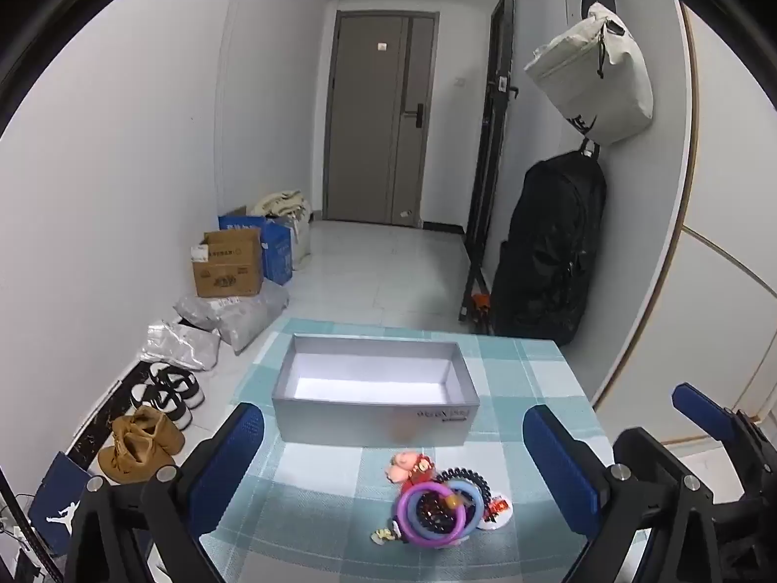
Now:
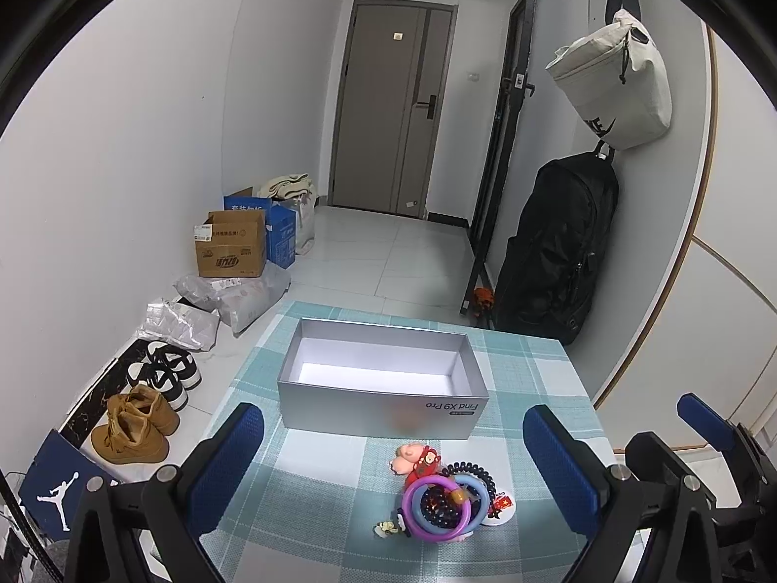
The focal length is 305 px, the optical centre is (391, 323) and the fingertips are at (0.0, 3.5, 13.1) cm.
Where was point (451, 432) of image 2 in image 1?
[445, 438]
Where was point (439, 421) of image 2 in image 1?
[432, 429]
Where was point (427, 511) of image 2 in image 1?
[423, 518]
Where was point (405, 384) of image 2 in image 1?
[399, 394]
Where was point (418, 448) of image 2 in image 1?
[412, 456]
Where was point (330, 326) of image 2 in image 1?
[323, 341]
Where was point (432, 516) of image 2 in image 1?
[429, 522]
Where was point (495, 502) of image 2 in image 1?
[490, 506]
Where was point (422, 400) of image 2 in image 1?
[413, 409]
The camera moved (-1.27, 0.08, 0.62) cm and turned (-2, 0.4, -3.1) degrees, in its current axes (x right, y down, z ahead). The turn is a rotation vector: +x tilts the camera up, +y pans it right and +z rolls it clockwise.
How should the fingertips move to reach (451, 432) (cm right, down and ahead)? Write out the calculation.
In image 1: (445, 438)
Lens distortion: small
With the camera's turn undone = (445, 438) rotated by (2, -0.4, 3.1) degrees = (436, 429)
Parallax in x = 436 - 451 = -15 px
Pixels from centre = 436 - 391 = 45 px
Depth = (focal length * move right - pixels from centre * move ahead) / parallax = (305 * (-1.27) - 45 * 0.62) / (-15) = (-387.35 - 27.9) / (-15) = -415.25 / (-15) = 27.7 cm
Right of the camera ~ 5.7 cm
Down from the camera ~ 10.5 cm
From the fingertips = (right, down, depth) - fingertips = (5.7, 10.5, 27.7) - (0.0, 3.5, 13.1) = (5.7, 7.0, 14.6) cm
Would closing now pinch that exact spot? no
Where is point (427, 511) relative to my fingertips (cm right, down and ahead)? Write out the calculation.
In image 1: (423, 518)
Lens distortion: too large to triangulate
Depth by eye ~ 20.8 cm
Right of the camera ~ 2.9 cm
Down from the camera ~ 15.0 cm
From the fingertips = (right, down, depth) - fingertips = (2.9, 15.0, 20.8) - (0.0, 3.5, 13.1) = (2.9, 11.5, 7.7) cm
Would closing now pinch that exact spot? no
